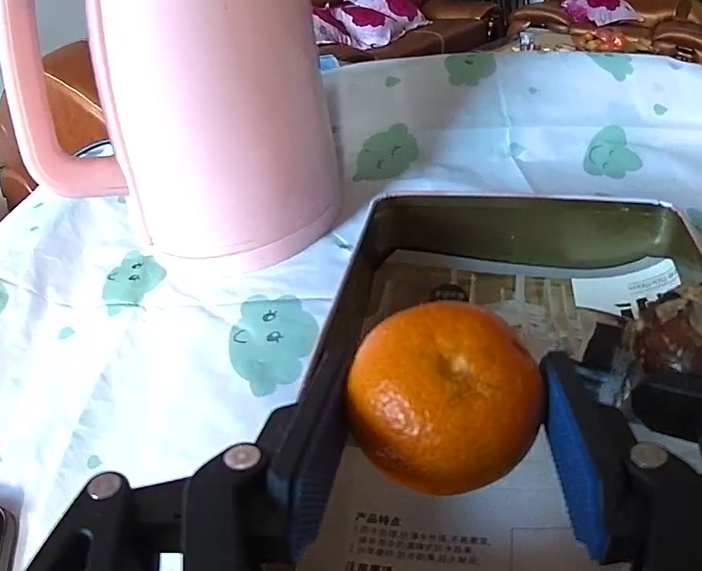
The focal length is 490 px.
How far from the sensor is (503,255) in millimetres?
236

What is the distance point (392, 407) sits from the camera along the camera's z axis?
9.7cm

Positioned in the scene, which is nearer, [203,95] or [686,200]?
[203,95]

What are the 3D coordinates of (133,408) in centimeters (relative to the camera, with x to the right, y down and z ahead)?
(-10.3, 5.7, 20.3)

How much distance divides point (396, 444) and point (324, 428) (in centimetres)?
1.5

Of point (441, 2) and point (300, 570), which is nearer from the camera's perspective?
point (300, 570)

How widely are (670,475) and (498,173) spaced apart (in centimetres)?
28.5

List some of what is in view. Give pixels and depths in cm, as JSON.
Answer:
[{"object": "pink kettle", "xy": [207, 57], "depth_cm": 20.7}, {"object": "tablecloth", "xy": [538, 143], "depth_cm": 33.9}, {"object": "table we see brown sofas", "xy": [660, 7], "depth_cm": 260.8}]

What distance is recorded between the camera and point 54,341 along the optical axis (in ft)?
0.81

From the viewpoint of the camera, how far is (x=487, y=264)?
0.788 ft

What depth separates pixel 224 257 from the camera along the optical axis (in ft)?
0.89

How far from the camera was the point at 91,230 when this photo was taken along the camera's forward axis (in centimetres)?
31.7

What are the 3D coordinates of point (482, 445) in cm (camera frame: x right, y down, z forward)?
(2.5, 3.3, 9.2)

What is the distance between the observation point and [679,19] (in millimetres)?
2560

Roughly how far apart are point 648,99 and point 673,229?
228mm

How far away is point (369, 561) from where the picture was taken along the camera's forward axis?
0.14 metres

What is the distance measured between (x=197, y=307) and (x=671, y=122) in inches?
15.62

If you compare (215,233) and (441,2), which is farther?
(441,2)
